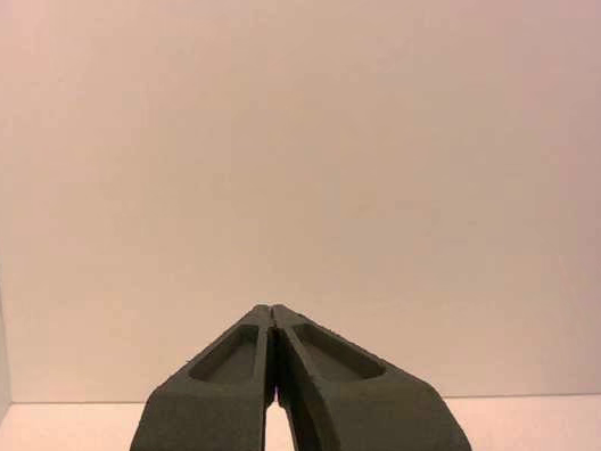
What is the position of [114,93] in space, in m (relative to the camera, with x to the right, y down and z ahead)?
(-0.205, -0.145, 0.525)

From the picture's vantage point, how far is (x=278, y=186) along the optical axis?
58.3 cm

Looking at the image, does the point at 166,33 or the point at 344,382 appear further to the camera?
the point at 166,33

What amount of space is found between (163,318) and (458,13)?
0.49 m

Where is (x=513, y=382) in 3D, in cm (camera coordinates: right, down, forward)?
(29.8, 22.2, 73.0)

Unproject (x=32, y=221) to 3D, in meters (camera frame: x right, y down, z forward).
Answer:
(-0.320, -0.005, 0.554)

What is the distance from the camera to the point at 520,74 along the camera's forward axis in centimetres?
59.3

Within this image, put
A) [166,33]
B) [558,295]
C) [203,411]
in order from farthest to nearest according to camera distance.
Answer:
[558,295] > [166,33] > [203,411]

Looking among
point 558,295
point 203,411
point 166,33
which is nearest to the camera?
point 203,411

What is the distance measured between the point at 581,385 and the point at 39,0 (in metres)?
0.86

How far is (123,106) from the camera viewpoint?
52.9 cm

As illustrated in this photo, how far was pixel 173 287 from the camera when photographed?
60.5 centimetres

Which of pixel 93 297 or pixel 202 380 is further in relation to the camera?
pixel 93 297

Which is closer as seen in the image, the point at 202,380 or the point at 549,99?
the point at 202,380

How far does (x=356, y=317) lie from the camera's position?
65.7 centimetres

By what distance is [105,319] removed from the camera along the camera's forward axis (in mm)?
607

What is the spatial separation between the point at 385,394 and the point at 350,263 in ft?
1.79

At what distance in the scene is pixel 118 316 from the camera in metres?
0.61

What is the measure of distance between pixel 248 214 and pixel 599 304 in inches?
19.25

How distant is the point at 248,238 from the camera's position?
0.60 m

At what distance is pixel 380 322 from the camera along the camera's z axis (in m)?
0.67

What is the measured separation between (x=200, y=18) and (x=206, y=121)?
10.7 centimetres

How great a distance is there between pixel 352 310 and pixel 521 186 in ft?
0.84
